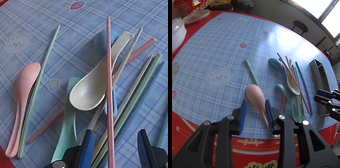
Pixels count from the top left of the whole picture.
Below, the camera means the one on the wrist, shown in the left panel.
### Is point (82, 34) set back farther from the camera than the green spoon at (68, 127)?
yes

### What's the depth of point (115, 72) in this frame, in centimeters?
Point (115, 72) sits about 20.8 cm away.

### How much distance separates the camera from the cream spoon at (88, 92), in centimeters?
19.5 cm.

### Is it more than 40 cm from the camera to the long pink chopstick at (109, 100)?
no

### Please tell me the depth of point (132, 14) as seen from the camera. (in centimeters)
Somewhere near 27.6 cm.

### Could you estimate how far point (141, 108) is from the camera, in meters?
Point (141, 108) sits about 0.198 m away.

